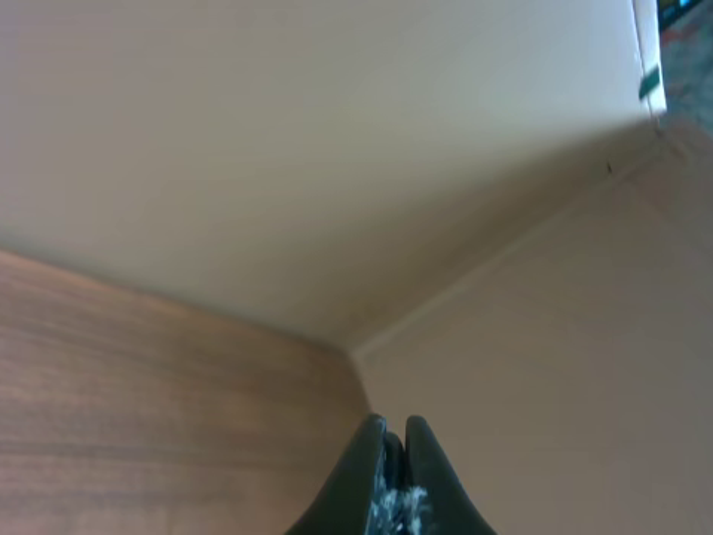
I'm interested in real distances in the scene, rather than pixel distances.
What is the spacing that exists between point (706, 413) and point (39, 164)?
0.90 meters

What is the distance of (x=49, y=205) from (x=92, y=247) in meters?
0.08

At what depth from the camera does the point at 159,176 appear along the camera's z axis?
57.7 cm

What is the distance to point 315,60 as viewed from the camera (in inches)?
20.75

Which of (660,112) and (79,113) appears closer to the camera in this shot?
(79,113)

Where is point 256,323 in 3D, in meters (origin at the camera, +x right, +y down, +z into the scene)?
(-0.172, 0.096, 0.853)

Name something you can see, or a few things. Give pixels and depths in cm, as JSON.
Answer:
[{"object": "beige wall", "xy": [294, 134], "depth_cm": 59.1}]

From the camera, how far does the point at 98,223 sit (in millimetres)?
601

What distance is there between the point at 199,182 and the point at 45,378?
0.871ft

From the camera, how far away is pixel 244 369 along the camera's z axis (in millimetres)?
759

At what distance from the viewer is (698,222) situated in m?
0.73

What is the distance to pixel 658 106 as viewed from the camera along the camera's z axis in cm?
77.4

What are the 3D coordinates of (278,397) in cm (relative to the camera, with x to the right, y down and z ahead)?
(-12.2, 20.7, 77.9)

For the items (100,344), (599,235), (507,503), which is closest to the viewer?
(100,344)

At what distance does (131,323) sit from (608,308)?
0.72 m

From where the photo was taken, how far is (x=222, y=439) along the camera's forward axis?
64.3cm

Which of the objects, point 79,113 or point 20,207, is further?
point 20,207

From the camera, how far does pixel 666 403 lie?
68.2 cm
